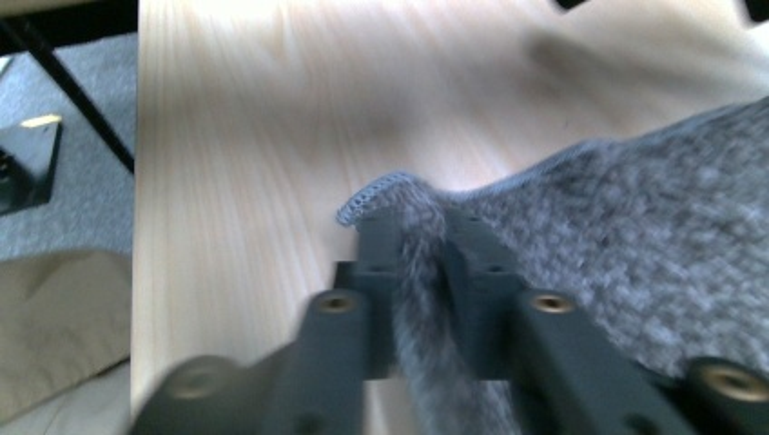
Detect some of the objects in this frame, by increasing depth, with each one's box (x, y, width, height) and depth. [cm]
black plastic object: [511, 290, 184, 145], 5.9 cm
black plastic object: [443, 208, 83, 171], 8.8 cm
beige cushion: [0, 250, 131, 172], 22.0 cm
black plastic object: [0, 121, 60, 95], 115.3 cm

